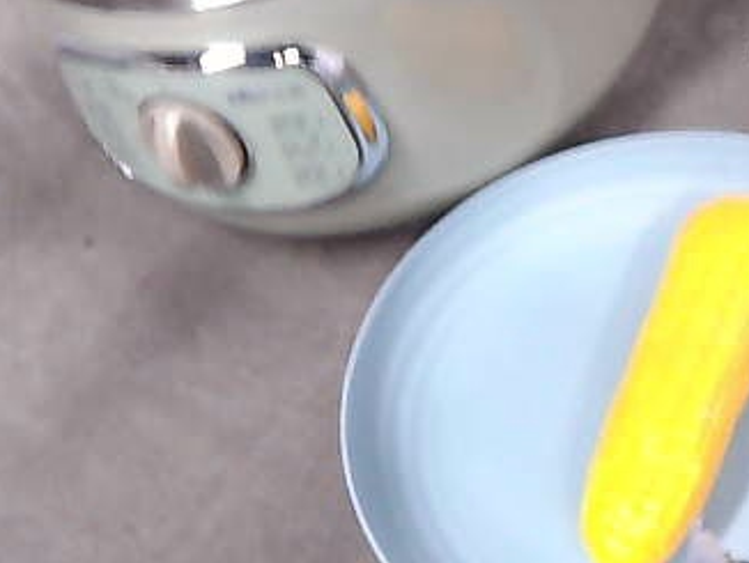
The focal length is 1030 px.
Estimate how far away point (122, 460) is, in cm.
40.4
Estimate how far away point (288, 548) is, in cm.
36.3
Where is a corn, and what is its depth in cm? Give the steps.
Pixel: (699, 384)
Edge pixels: (629, 360), (743, 409)
Size in the image = √((743 - 629)² + (409 - 360)²) = 124 px
True size ≈ 3.6 cm
Distance from the camera = focal length × true size / size in the image = 1030 × 3.6 / 124 = 29.9 cm
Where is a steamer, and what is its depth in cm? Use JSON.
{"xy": [343, 17], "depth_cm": 31.1}
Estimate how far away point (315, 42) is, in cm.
31.6
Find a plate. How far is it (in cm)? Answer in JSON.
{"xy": [481, 407], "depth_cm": 36.1}
